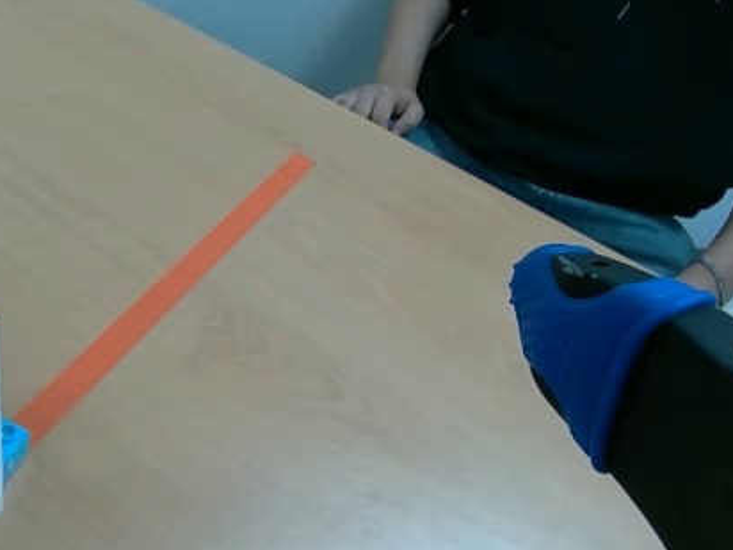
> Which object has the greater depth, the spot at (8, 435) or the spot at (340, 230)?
The farther one is the spot at (340, 230).
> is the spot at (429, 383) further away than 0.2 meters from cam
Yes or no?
Yes.
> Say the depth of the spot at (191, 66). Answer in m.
Its depth is about 0.610 meters.
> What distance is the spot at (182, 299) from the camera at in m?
About 0.437 meters from the camera.
